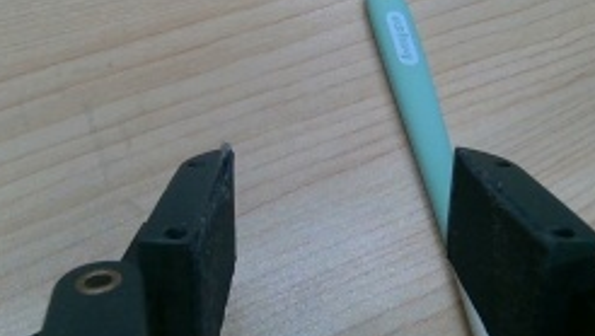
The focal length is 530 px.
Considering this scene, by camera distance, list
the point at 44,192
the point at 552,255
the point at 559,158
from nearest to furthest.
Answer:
the point at 552,255 → the point at 44,192 → the point at 559,158

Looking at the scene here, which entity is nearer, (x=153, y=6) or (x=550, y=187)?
(x=550, y=187)

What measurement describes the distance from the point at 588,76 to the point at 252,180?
0.129 metres

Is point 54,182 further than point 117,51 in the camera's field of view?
No

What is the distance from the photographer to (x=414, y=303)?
0.146m

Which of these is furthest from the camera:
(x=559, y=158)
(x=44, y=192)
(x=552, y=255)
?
(x=559, y=158)

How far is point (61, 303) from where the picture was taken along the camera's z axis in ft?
0.211

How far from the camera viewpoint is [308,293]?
0.477 ft

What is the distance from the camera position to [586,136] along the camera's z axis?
17.8cm

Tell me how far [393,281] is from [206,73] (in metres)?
0.090

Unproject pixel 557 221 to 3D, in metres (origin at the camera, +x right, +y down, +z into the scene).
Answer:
(0.037, 0.008, 0.075)

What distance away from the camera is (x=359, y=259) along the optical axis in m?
0.151

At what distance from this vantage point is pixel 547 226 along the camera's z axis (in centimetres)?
7.4

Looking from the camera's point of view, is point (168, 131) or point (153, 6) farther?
point (153, 6)

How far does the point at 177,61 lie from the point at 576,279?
0.467 ft

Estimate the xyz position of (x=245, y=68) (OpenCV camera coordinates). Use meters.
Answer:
(-0.018, -0.034, 0.179)

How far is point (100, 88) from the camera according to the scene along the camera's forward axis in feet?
0.561

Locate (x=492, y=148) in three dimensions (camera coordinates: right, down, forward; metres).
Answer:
(0.064, -0.006, 0.173)

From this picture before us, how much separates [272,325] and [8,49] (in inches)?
5.02

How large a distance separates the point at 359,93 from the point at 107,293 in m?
0.128

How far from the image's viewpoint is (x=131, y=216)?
15.1cm

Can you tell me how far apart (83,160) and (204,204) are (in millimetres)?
91

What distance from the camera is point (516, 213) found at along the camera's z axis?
0.079 metres
